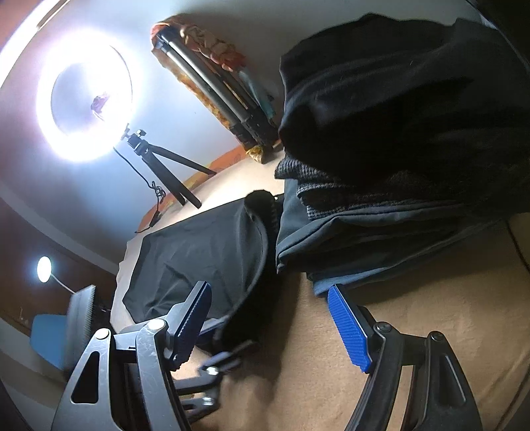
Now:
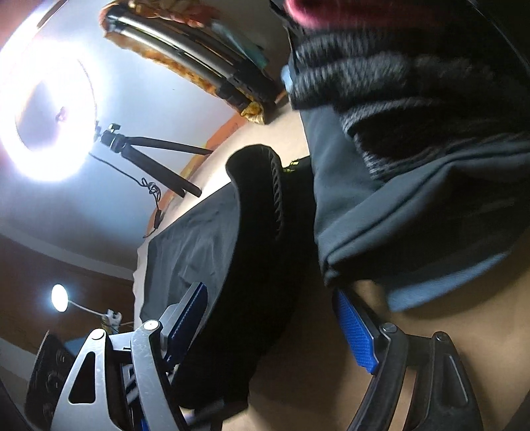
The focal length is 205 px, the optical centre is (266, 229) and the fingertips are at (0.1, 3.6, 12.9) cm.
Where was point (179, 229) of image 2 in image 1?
[176, 231]
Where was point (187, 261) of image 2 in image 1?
[182, 258]
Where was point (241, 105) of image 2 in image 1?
[246, 143]
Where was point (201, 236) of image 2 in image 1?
[197, 239]
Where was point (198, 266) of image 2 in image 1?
[193, 262]
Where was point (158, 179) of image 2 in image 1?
[166, 185]
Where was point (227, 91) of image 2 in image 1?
[239, 129]
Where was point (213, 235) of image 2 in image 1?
[209, 240]
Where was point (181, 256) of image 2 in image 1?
[175, 253]
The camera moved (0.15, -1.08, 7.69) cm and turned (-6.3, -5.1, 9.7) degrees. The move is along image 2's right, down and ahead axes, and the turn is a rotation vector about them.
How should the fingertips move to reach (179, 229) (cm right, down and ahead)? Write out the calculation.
In image 1: (176, 231)
Lens distortion: too large to triangulate
Estimated depth ~ 31.0 cm
Right of the camera ~ -14.1 cm
Down from the camera ~ 0.0 cm
From the fingertips = (right, down, depth) - fingertips = (-14.1, 0.0, 31.0) - (0.1, 3.6, 12.9) = (-14.2, -3.6, 18.1) cm
Between the fingers? no
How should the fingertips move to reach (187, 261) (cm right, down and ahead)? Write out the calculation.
In image 1: (182, 258)
Lens distortion: too large to triangulate
Estimated depth ~ 25.3 cm
Right of the camera ~ -10.4 cm
Down from the camera ~ 4.2 cm
From the fingertips = (right, down, depth) - fingertips = (-10.4, 4.2, 25.3) - (0.1, 3.6, 12.9) = (-10.5, 0.6, 12.4) cm
Between the fingers? no
